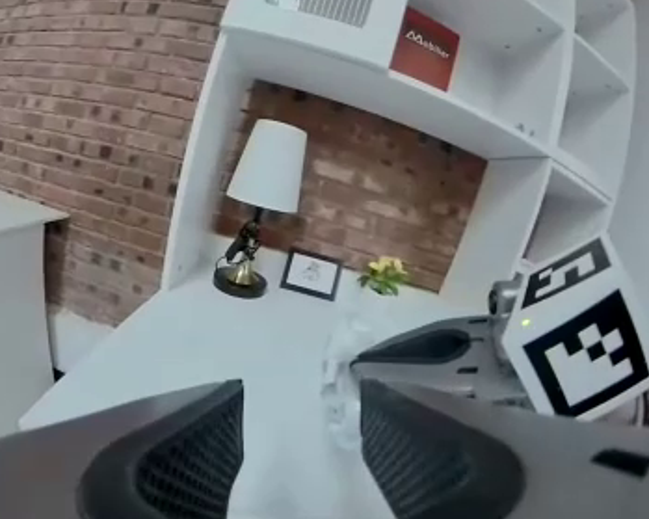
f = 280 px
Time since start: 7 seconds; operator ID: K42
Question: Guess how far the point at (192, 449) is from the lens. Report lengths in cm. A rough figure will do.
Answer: Roughly 6 centimeters.

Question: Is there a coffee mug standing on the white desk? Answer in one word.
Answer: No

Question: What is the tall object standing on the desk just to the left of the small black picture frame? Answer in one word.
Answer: Lamp

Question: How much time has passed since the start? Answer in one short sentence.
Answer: 7 seconds have passed since the start.

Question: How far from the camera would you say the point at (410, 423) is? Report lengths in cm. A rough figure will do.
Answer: Roughly 8 centimeters.

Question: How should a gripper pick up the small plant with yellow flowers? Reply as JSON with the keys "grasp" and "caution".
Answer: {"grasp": "hold it low down, near its base", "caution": "avoid squeezing the flowers and leaves"}

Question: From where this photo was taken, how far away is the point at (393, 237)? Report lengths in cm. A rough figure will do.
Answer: Roughly 85 centimeters.

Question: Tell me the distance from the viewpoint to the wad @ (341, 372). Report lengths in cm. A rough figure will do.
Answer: Roughly 23 centimeters.

